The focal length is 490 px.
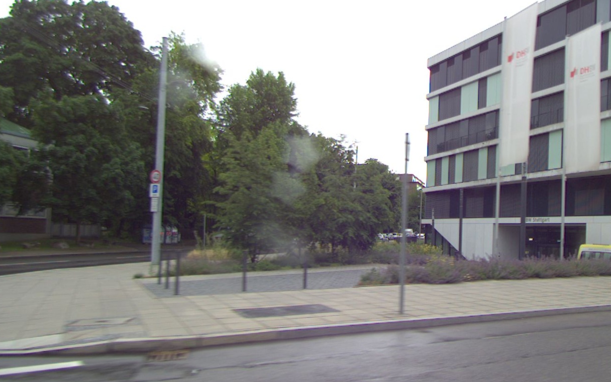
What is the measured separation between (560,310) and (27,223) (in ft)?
129

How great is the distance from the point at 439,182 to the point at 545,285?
138ft

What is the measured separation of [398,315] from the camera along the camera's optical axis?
26.5ft

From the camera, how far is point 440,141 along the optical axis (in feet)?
180

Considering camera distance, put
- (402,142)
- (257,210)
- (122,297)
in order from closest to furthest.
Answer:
(402,142), (122,297), (257,210)

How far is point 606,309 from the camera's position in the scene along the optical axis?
9157mm

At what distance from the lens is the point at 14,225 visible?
38134 mm

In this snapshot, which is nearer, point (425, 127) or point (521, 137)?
point (521, 137)

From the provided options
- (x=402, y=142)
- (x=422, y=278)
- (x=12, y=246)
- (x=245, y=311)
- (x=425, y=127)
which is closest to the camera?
(x=402, y=142)

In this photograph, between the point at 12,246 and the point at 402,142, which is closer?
the point at 402,142

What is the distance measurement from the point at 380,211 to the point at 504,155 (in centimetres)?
1213

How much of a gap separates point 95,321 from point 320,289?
5415 mm

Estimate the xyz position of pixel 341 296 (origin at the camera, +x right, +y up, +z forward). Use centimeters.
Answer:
(81, -226, 1082)

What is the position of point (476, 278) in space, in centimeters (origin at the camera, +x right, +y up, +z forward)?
(498, -242, 1361)

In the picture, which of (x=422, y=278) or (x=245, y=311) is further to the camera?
(x=422, y=278)

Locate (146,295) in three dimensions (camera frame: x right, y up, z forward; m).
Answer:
(-3.59, -2.31, 11.59)

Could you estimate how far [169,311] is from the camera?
9.15 meters

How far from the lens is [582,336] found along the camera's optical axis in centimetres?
722

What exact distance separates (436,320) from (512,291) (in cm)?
460

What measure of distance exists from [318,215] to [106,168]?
19078 millimetres

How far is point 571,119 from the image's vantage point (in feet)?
51.8

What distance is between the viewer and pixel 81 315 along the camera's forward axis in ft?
29.8

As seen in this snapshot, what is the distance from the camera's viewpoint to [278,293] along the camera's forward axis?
11.3 meters
